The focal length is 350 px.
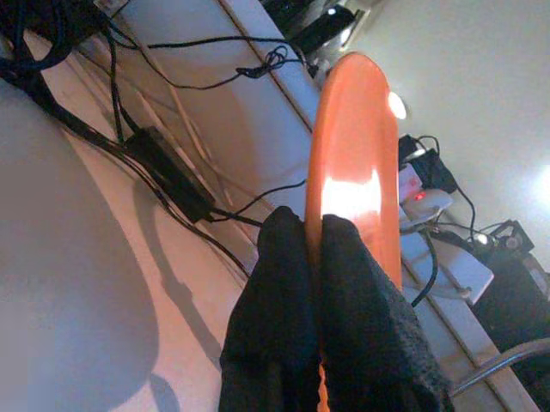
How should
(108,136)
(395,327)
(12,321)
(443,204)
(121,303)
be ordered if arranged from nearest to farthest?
(395,327), (12,321), (121,303), (108,136), (443,204)

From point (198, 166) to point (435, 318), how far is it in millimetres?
399

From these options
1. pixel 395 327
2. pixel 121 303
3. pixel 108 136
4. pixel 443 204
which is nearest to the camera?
pixel 395 327

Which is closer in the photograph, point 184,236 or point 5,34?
point 5,34

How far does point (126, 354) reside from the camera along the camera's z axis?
0.198 m

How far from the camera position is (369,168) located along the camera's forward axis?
195mm

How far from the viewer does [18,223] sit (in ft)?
0.613

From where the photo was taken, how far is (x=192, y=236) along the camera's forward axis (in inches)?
16.50

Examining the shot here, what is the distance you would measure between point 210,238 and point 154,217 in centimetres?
11.0

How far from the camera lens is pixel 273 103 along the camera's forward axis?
0.460m

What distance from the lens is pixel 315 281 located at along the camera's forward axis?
0.266ft

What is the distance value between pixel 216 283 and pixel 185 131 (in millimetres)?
209

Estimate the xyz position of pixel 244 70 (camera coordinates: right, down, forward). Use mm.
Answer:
(-39, -156, 382)

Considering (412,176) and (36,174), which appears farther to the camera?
(412,176)

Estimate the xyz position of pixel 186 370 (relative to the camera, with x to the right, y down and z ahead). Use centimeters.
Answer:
(-6.4, 10.9, 24.0)

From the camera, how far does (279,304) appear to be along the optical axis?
6.5 cm

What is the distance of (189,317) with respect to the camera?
288 mm

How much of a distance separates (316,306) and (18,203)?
0.200m

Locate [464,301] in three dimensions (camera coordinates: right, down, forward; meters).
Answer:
(0.255, 0.124, 0.482)

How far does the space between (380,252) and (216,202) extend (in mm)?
300

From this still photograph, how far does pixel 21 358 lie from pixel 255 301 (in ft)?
0.445

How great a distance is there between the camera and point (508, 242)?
698 mm

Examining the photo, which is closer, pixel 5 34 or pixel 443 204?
pixel 5 34
